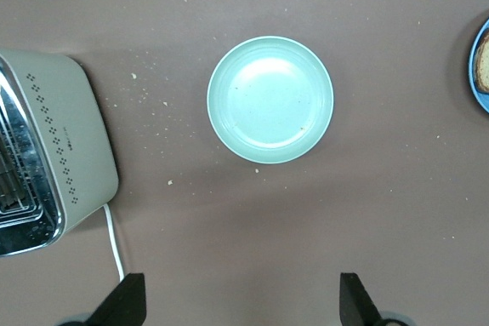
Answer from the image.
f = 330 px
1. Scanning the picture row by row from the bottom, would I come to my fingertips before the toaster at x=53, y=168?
yes
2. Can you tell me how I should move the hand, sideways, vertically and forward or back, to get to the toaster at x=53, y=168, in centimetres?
left 24.3 centimetres / up 2.5 centimetres / forward 22.9 centimetres
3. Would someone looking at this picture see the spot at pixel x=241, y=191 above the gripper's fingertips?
yes
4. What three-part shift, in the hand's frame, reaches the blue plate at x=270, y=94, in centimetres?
right 1.9 centimetres / up 12.7 centimetres / forward 38.1 centimetres
